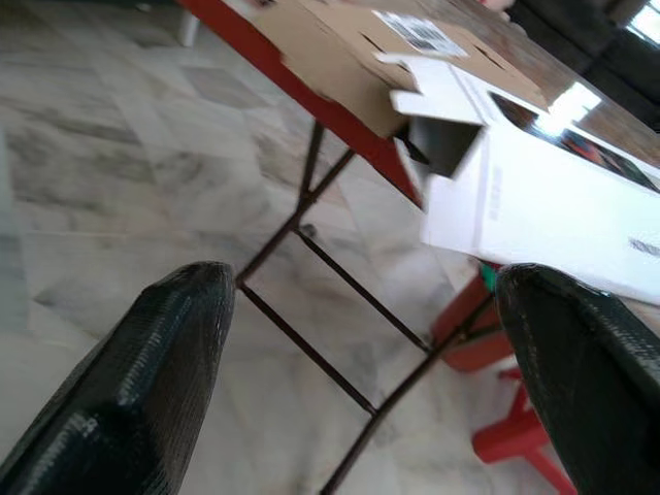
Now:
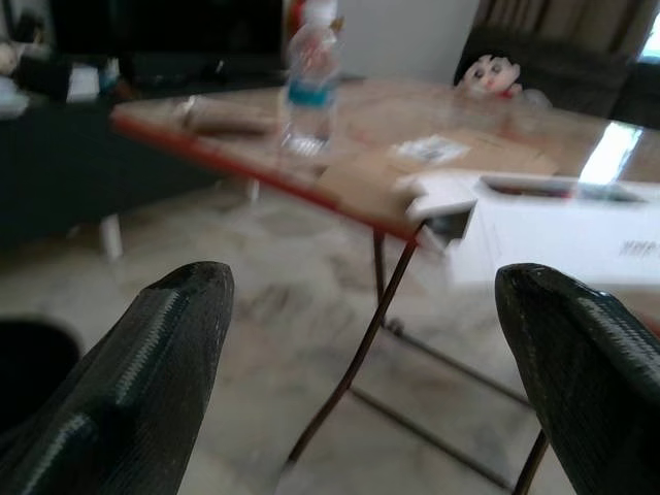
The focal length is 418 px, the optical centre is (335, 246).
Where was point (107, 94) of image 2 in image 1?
out of view
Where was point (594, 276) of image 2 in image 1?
[589, 274]
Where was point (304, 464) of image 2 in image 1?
hidden
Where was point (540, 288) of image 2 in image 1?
on the gripper
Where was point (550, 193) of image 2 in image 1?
[566, 145]
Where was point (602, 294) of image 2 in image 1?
on the gripper
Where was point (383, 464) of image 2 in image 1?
[258, 364]
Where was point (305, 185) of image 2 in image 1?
[240, 22]
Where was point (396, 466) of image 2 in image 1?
[271, 368]
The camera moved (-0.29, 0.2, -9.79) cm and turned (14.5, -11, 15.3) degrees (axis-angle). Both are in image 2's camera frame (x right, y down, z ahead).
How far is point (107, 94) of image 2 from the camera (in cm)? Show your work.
In image 1: out of view, so can't triangulate
Depth by eye ≈ 105.7 cm
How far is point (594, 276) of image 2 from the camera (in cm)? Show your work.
In image 1: (589, 274)
Lens distortion: small
With the camera's turn undone = (589, 274) rotated by (-14.5, 11, -15.3) degrees = (739, 301)
Parallax in x = 739 - 594 = 145 px
Pixels from centre = 739 - 335 = 404 px
Depth = (focal length · move right - pixels from centre · move ahead) / parallax = (418 · (-0.29) - 404 · (-9.79)) / 145 = (-121.22 - (-3955.16)) / 145 = 3833.94 / 145 = 26.4 cm
